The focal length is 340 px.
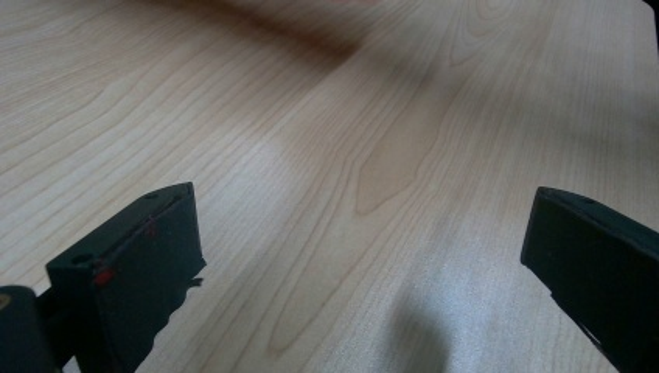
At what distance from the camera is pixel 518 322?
0.116 meters

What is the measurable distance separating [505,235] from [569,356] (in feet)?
0.149

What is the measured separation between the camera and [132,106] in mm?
151

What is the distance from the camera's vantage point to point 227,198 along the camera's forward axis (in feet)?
0.426

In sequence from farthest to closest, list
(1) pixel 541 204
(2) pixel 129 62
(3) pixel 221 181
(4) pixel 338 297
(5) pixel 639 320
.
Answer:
(2) pixel 129 62 > (3) pixel 221 181 > (4) pixel 338 297 > (1) pixel 541 204 > (5) pixel 639 320

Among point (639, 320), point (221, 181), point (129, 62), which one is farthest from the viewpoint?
point (129, 62)

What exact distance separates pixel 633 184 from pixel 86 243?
0.728 ft

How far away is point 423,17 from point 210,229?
211mm

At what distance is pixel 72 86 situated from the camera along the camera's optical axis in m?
0.153

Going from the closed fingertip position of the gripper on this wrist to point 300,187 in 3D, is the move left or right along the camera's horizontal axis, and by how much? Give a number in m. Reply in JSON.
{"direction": "left", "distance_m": 0.021}

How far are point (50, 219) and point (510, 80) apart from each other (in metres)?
0.240

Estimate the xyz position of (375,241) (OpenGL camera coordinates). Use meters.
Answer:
(0.017, -0.021, -0.127)

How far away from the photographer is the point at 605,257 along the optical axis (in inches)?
2.59

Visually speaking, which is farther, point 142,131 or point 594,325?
point 142,131

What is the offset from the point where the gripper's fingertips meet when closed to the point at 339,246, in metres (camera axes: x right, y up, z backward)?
(-0.006, -0.014, -0.011)

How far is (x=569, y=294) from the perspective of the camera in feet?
0.247

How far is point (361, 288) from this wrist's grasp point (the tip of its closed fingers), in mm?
28

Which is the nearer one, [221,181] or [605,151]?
[221,181]

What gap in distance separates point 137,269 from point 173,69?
0.443ft

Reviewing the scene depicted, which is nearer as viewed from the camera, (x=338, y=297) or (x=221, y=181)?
(x=338, y=297)

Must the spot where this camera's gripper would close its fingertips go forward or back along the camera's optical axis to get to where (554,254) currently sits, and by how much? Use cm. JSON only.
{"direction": "back", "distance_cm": 3.5}

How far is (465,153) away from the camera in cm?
16.3

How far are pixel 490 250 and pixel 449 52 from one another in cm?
14.1

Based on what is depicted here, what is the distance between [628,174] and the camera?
0.557 feet

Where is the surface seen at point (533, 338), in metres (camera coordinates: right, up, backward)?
(0.069, -0.051, -0.114)

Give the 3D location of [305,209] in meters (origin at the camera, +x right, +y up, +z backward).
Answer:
(-0.009, -0.009, -0.132)

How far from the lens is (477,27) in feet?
0.799
